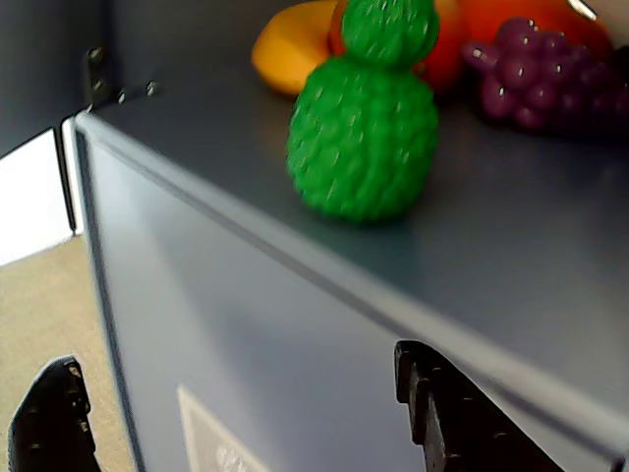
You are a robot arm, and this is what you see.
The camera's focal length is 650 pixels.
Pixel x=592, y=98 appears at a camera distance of 250 millimeters.
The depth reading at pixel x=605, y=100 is 251 millimeters.
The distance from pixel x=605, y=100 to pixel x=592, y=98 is 6 millimeters.
